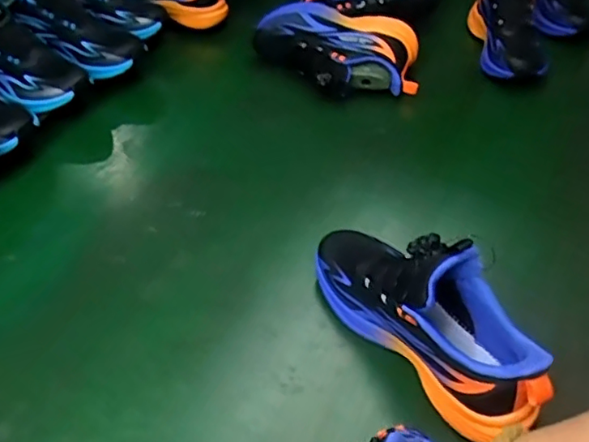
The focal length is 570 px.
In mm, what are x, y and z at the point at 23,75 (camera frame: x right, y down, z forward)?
(-389, -208, 799)

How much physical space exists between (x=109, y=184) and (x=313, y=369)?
0.368 meters

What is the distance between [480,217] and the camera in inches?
27.02

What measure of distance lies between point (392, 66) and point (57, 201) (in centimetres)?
50.4

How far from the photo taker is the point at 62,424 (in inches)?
19.84

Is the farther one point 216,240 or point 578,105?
point 578,105

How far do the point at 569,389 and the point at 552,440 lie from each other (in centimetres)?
31.3

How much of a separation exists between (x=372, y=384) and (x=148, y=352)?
0.698 feet

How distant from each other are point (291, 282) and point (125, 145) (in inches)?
14.00

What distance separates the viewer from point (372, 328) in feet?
1.759

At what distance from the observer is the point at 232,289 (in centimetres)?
59.3

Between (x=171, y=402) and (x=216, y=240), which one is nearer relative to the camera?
(x=171, y=402)

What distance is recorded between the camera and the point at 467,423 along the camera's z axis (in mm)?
475

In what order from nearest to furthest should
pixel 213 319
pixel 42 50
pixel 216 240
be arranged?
1. pixel 213 319
2. pixel 216 240
3. pixel 42 50

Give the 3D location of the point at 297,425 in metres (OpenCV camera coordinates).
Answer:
(0.003, 0.178, 0.510)

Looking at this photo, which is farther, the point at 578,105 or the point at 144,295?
the point at 578,105

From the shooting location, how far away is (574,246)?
2.074 ft

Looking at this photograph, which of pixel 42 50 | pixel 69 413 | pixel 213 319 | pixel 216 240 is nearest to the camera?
pixel 69 413

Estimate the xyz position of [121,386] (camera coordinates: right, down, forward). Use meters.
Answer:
(-0.159, 0.151, 0.527)

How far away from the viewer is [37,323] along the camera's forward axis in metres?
0.577

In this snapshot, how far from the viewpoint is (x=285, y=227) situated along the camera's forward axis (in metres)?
0.654

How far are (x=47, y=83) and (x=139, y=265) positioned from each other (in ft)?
1.117

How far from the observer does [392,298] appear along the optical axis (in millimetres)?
485
